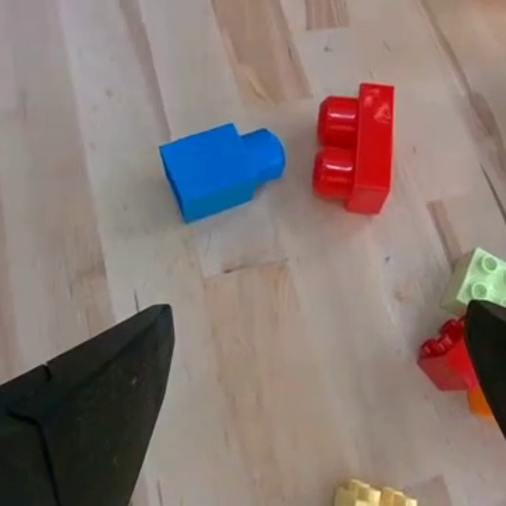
The straight-line distance between the gripper tips and the blue block near (217, 170) is 12.9 centimetres.
For a straight-on approach to the red block near (357, 146), shift the end effector 2.4 centimetres right and 2.3 centimetres up.
Counting only the direction the gripper points, the red block near (357, 146) is ahead of the jaw tips by 14.0 centimetres.
